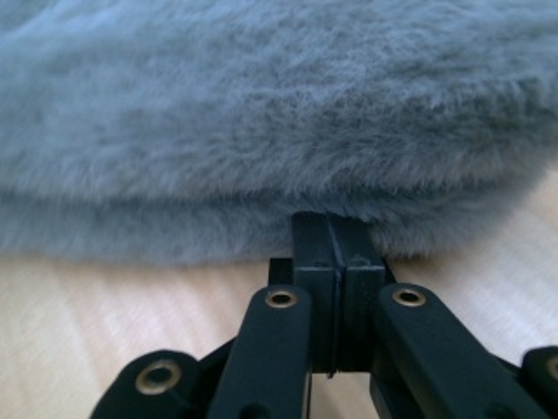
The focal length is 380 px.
Query: 3 cm — is the surface at <541, 149> closer than that to the camera?
Result: nope
Query: How much further from the lens than the surface at <306, 283> is the surface at <251, 252>?
Result: about 2.1 cm
Query: So which is further, the surface at <443, 264> or the fur located at <271, 112>?
Result: the surface at <443, 264>
